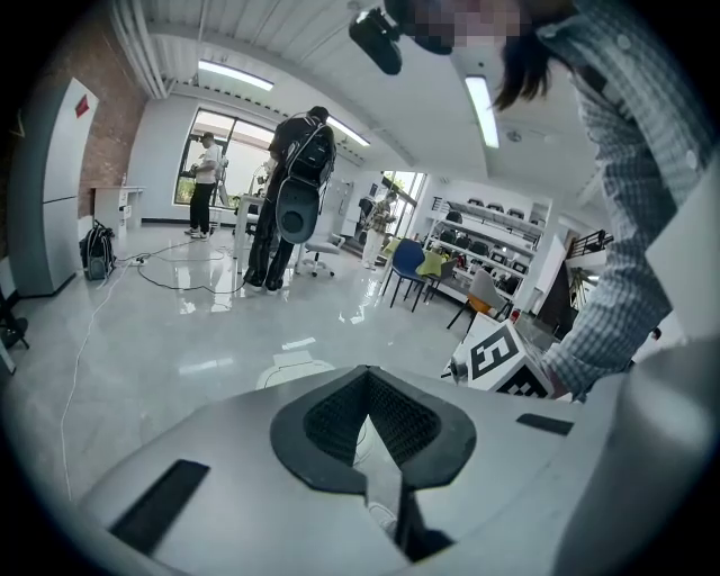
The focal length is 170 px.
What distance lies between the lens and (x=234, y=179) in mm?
3010

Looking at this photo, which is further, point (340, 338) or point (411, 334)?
point (411, 334)

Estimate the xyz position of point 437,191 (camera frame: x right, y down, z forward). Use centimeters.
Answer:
(229.9, -305.6, 475.7)

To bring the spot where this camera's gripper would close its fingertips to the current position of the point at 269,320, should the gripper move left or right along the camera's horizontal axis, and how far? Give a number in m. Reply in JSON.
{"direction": "left", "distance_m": 0.685}

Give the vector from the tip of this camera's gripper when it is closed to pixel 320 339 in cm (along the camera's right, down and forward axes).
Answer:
(-31.5, 30.3, 102.3)

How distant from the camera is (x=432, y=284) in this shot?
3.021 m

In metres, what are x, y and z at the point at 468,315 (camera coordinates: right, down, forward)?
(1.875, 0.500, 2.782)

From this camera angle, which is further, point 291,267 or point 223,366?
point 291,267

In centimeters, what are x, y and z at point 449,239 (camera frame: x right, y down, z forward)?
(164.8, -95.1, 304.7)

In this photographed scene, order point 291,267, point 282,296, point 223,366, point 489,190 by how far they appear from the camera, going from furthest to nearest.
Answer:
point 489,190 > point 291,267 > point 282,296 > point 223,366

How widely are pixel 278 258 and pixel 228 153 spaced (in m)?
3.857

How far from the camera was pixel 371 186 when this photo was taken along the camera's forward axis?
5.086m

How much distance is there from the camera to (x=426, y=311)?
2315 mm

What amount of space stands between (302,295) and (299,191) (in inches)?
36.86

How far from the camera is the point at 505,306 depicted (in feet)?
4.322

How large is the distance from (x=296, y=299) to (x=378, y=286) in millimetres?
1459

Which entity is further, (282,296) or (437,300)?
(437,300)

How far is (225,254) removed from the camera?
1844 millimetres

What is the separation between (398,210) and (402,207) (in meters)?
0.167

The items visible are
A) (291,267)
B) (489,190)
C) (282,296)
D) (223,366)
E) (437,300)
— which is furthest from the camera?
(489,190)

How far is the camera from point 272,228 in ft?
4.155

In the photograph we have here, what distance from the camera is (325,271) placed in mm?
2482

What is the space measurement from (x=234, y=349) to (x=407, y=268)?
204.3 cm

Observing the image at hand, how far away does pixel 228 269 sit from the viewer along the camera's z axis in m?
1.543

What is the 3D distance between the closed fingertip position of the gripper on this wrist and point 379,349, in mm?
1214

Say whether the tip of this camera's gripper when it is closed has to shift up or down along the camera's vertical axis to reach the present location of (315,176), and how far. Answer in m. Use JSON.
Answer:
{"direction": "up", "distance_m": 0.885}

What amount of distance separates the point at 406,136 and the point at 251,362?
4245 millimetres
